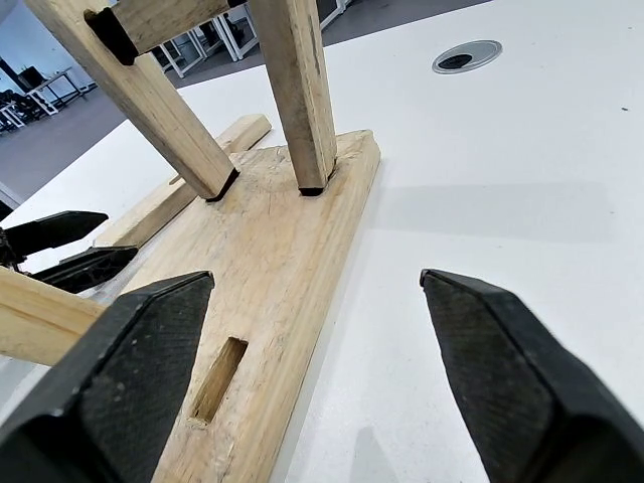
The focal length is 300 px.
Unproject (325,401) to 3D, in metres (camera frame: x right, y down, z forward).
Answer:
(0.003, 0.066, 0.140)

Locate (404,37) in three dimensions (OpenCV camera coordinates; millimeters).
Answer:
(105, -276, 381)

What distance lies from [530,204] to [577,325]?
2.80 inches

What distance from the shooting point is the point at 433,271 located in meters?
0.095

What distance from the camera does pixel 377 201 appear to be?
0.213m

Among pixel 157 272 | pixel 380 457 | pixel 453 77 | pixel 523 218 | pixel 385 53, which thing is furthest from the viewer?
pixel 385 53

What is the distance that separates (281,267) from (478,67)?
0.857 feet

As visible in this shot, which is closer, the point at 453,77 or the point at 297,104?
the point at 297,104

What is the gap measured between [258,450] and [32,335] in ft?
0.469

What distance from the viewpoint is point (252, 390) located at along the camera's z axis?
129 mm

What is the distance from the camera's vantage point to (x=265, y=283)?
0.548ft

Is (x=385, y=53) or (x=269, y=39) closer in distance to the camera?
(x=269, y=39)

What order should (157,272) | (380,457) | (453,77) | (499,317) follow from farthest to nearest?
(453,77) > (157,272) > (380,457) > (499,317)

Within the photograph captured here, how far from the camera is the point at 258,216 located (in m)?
0.211

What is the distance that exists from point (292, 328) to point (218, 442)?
5.3 centimetres

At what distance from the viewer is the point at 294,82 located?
15.7 cm

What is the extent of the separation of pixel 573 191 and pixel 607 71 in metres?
0.125

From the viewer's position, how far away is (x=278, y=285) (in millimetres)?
162

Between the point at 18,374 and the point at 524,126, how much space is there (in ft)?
1.381

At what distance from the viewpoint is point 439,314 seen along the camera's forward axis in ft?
0.293

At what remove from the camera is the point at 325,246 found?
17.2 centimetres

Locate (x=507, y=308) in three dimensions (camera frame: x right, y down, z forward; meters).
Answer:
(0.040, 0.010, 0.065)

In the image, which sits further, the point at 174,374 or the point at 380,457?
the point at 380,457
